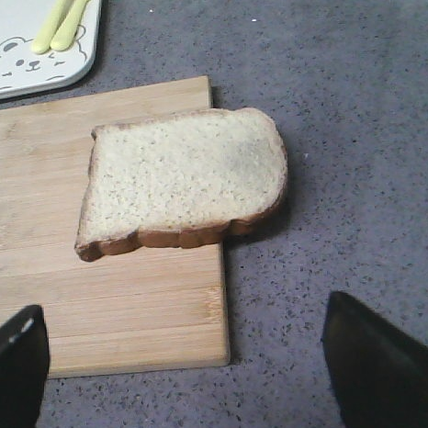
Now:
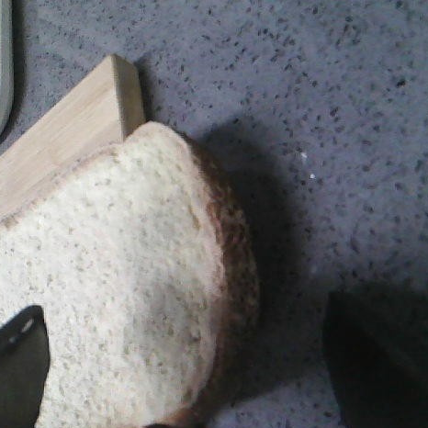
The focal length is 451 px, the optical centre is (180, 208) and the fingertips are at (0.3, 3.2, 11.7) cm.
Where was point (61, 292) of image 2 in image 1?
[172, 165]
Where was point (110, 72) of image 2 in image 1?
[205, 83]
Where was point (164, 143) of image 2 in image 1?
[259, 118]
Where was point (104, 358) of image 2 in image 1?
[204, 194]
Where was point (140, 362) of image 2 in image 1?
[230, 197]
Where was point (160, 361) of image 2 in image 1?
[242, 198]
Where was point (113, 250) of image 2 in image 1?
[217, 153]
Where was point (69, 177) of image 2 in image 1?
[187, 116]
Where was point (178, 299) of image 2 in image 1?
[258, 176]
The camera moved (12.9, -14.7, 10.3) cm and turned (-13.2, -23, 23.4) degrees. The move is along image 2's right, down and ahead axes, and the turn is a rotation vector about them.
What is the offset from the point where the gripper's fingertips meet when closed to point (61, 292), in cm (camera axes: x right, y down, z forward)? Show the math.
In image 1: (172, 165)
Lens distortion: small
With the camera's turn undone = (172, 165) rotated by (13.2, 23, -23.4) degrees = (319, 18)
Disparity in y = 18 - 292 = -274 px
Pixels from centre = 18 - 208 = -190 px
Depth = (focal length * move down - pixels from centre * move ahead) / disparity = (451 * (-14.7) - (-190) * 10.3) / (-274) = (-6629.7 - (-1957)) / (-274) = -4672.7 / (-274) = 17.1 cm
Right of the camera = (x - centre x) * depth / focal length = (61 - 180) * 17.1 / 451 = -4.5 cm
Down from the camera = (y - centre y) * depth / focal length = (292 - 208) * 17.1 / 451 = 3.2 cm
From the fingertips = (right, down, depth) - fingertips = (-4.5, 3.2, 17.1) - (0.3, 3.2, 11.7) = (-4.8, 0.0, 5.4) cm
If I closed now, would that point be between the fingertips? no
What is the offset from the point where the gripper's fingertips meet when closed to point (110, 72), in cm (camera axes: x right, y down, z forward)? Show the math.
In image 1: (205, 83)
Lens distortion: small
With the camera's turn undone = (205, 83) rotated by (13.2, 23, -23.4) degrees = (320, -95)
Disparity in x = 320 - 110 = 210 px
Pixels from centre = 320 - 180 = 140 px
Depth = (focal length * move right - pixels from centre * move ahead) / disparity = (451 * 12.9 - 140 * 10.3) / 210 = (5817.9 - 1442) / 210 = 4375.9 / 210 = 20.8 cm
Right of the camera = (x - centre x) * depth / focal length = (110 - 180) * 20.8 / 451 = -3.2 cm
Down from the camera = (y - centre y) * depth / focal length = (72 - 208) * 20.8 / 451 = -6.3 cm
From the fingertips = (right, down, depth) - fingertips = (-3.2, -6.3, 20.8) - (0.3, 3.2, 11.7) = (-3.5, -9.5, 9.1) cm
If I closed now, would that point be between the fingertips? no
